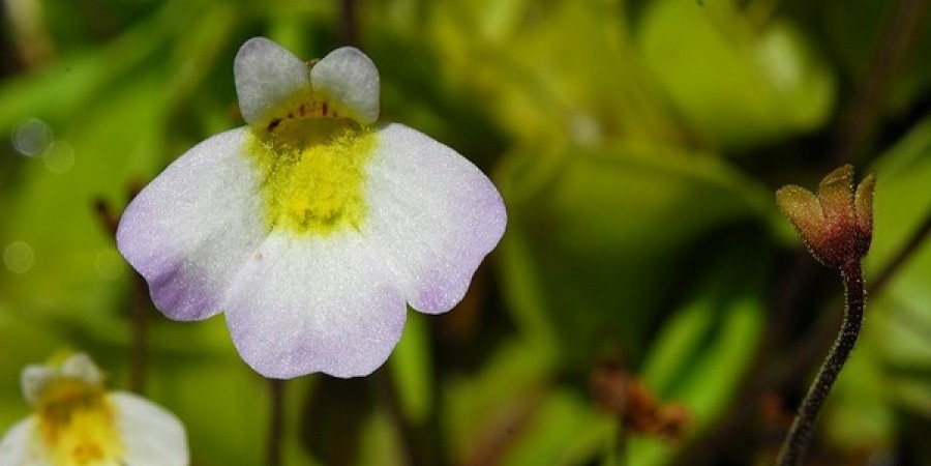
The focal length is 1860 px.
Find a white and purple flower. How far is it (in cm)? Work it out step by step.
Position in the image: (312, 221)
Edges: (117, 233), (502, 208)
Size in the image = √((502 − 117)² + (233 − 208)²) = 386 px
True size ≈ 1.5 cm
Depth = focal length × true size / size in the image = 1860 × 1.5 / 386 = 7.2 cm
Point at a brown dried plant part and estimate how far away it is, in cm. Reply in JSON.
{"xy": [637, 405], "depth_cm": 8.2}
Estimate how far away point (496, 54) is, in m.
0.096
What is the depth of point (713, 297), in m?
0.094
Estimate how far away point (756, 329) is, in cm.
9.4
